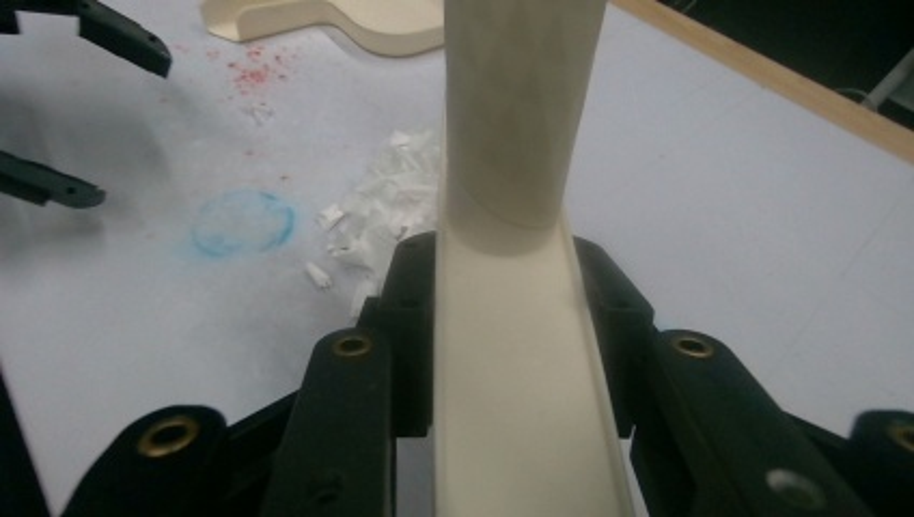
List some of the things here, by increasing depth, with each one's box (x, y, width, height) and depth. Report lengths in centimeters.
white paper scrap: [351, 280, 26, 39], 21.8 cm
white paper scrap: [306, 263, 26, 28], 21.8 cm
white paper scrap: [317, 202, 28, 28], 24.4 cm

